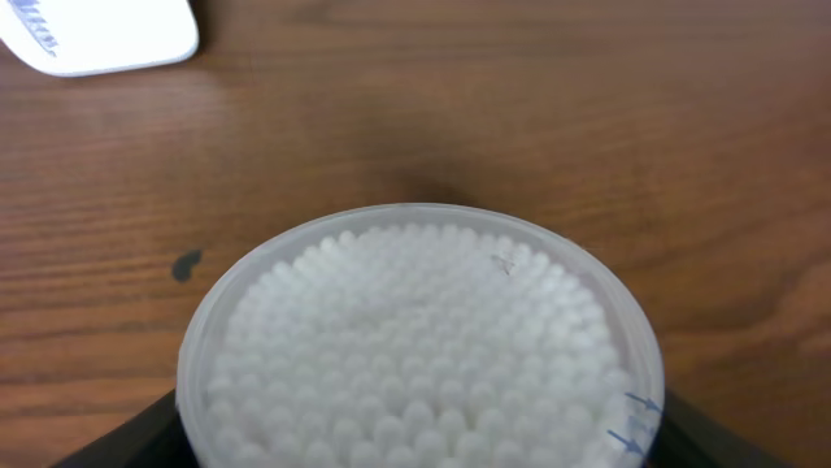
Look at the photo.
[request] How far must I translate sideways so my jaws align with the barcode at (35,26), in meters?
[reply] About 0.183 m to the left.
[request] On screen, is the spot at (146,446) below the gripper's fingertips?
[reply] Yes.
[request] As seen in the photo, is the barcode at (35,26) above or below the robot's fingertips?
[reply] In the photo, the barcode at (35,26) is above the robot's fingertips.
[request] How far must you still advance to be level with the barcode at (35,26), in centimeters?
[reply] The barcode at (35,26) is 15.3 cm ahead.
